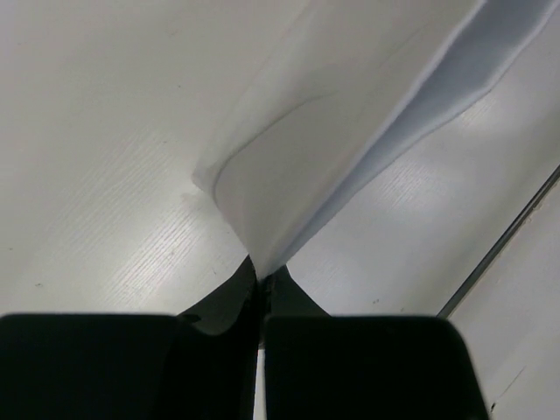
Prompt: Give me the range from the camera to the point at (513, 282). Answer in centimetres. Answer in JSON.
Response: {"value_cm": 47.3}

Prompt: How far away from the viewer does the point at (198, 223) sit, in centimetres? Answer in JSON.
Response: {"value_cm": 40.5}

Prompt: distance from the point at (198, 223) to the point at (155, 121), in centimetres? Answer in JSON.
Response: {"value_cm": 12.6}

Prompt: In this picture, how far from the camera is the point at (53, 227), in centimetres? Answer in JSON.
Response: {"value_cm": 38.1}

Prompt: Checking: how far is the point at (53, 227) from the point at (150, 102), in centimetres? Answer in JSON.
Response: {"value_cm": 17.7}

